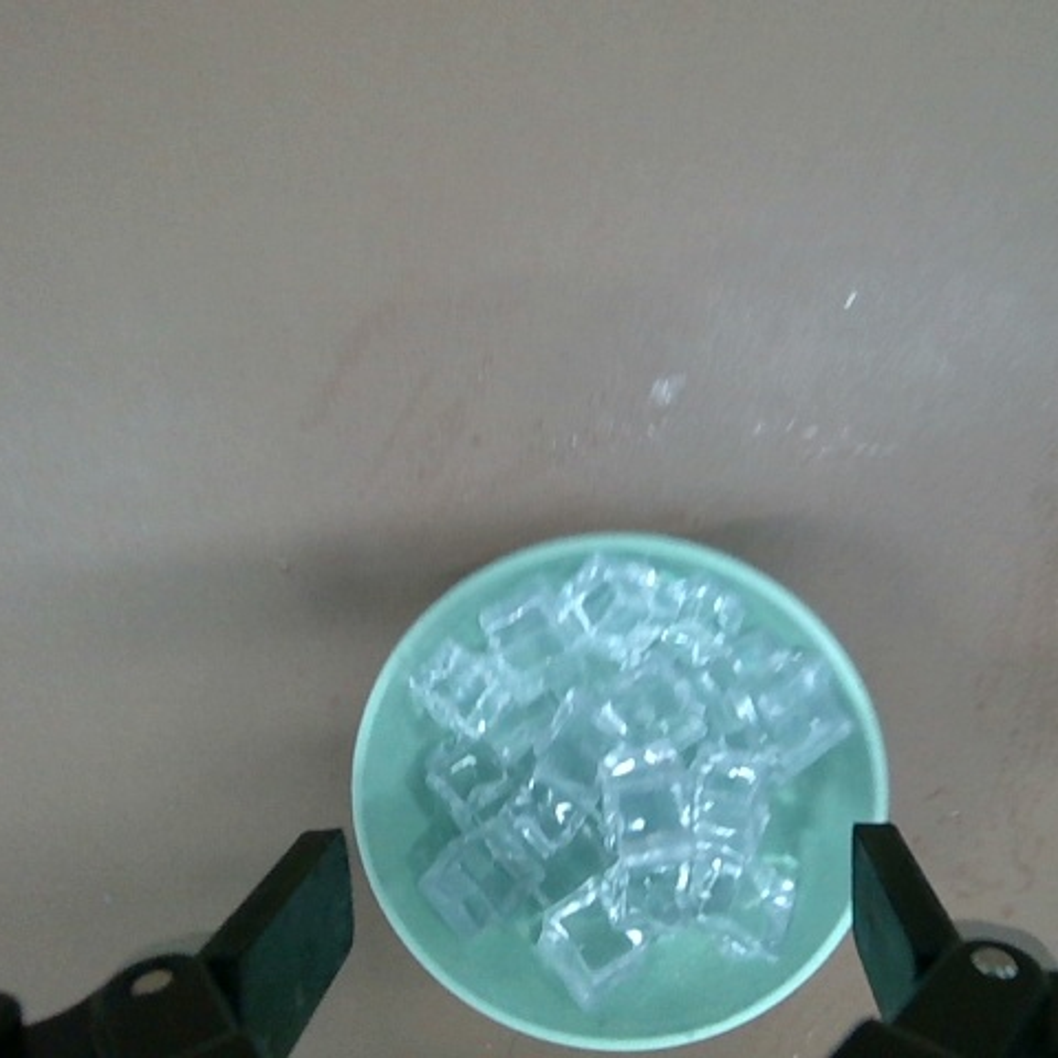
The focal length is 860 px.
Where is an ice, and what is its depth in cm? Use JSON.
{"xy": [580, 946], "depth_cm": 22.9}
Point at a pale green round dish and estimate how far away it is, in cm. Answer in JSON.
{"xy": [688, 997], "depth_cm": 22.6}
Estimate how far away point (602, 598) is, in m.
0.218
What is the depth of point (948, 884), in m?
0.268
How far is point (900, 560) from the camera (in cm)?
25.9
